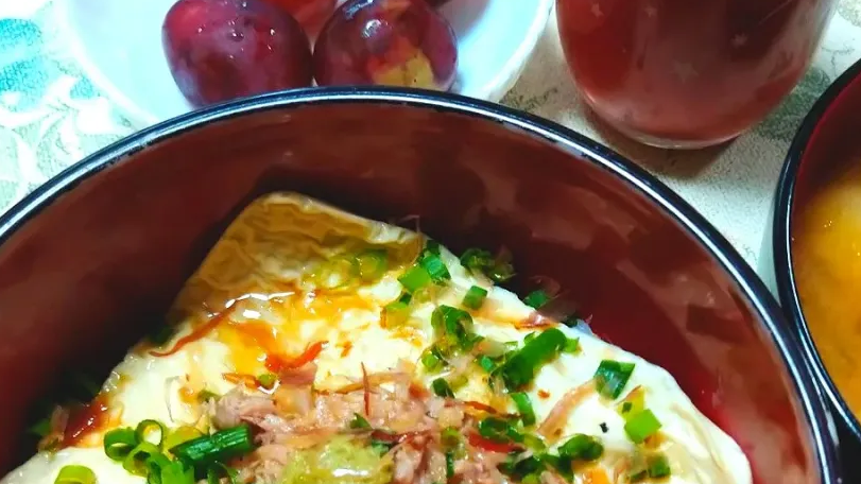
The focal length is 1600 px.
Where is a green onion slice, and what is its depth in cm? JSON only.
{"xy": [216, 446], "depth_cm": 24.2}
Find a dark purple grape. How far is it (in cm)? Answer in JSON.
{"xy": [233, 47], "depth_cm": 29.6}
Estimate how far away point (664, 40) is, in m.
0.28
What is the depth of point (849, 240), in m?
0.28
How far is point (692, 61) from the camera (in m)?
0.28
